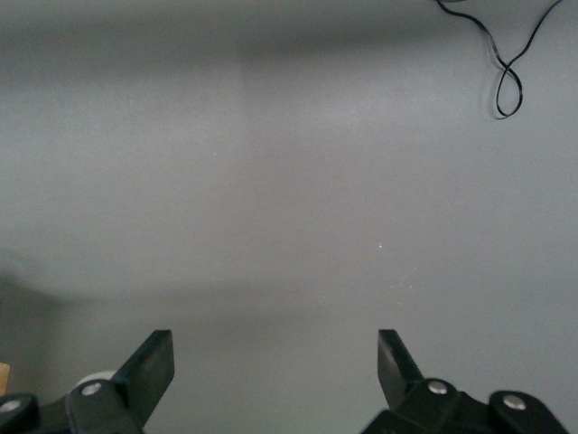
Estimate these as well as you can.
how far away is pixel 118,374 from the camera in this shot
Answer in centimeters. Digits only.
11.7
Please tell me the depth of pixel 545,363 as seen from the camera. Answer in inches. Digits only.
23.3
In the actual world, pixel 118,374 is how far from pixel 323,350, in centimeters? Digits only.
53.1
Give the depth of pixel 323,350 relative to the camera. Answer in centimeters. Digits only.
60.5
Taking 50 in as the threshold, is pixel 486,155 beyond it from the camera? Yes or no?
No.
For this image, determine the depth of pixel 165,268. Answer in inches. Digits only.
23.5
